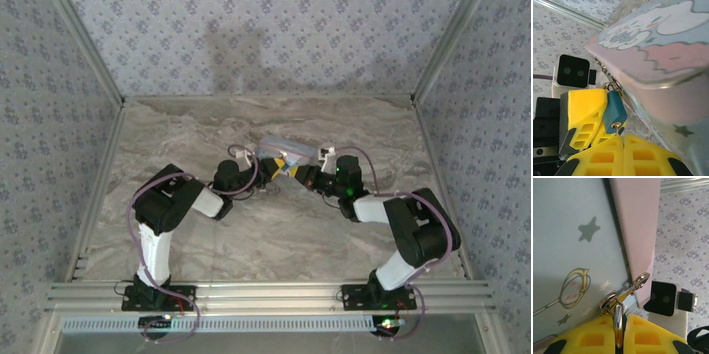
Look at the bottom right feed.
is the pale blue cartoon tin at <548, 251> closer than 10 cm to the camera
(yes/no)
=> Yes.
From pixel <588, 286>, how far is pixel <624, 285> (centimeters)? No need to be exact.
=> 3
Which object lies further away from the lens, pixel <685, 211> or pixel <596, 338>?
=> pixel <685, 211>
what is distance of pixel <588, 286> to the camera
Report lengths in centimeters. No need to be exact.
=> 6
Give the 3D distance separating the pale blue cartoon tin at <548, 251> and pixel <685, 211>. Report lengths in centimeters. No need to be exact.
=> 73
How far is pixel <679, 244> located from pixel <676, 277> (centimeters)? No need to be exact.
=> 14
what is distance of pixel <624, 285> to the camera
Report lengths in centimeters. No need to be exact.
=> 9
